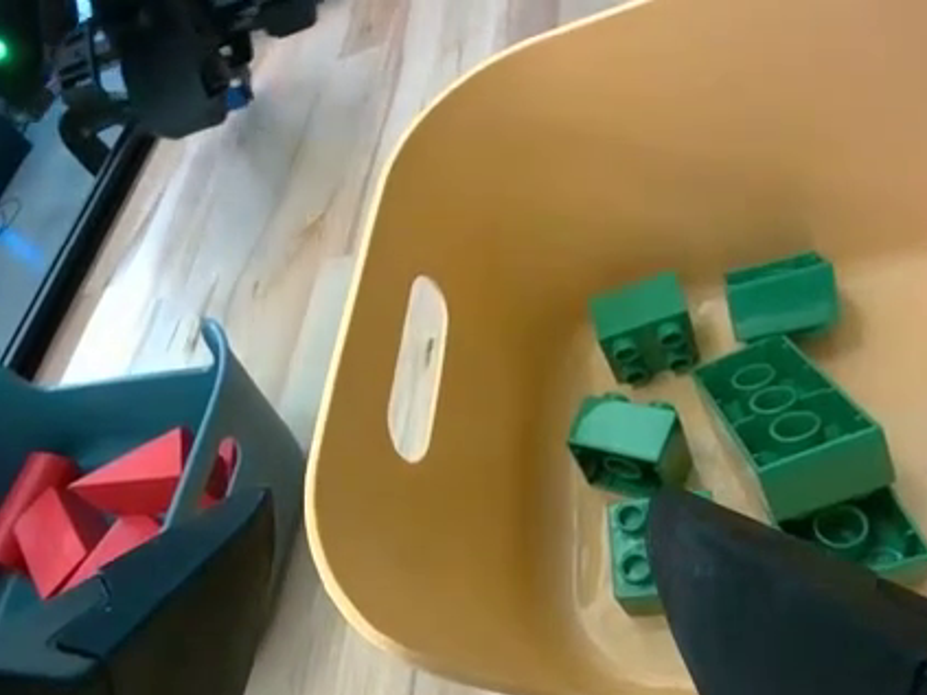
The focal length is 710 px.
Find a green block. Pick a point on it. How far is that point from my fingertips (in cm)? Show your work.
Where the fingertips would meet: at (466, 525), depth: about 11.0 cm
Green block: at (811, 441), depth: about 19.3 cm
Ahead = object depth - fingertip depth = 19.3 - 11.0 = 8.3 cm
Right of the fingertips: about 10.3 cm
Down from the fingertips: about -0.8 cm
Straight-line distance = sqrt(ahead^2 + right^2 + down^2) = sqrt(8.3^2 + 10.3^2 + (-0.8)^2) = 13.3 cm
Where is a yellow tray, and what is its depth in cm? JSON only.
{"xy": [697, 139], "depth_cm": 22.8}
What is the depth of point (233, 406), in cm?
26.8
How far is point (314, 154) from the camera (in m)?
0.479
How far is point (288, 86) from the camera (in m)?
0.553
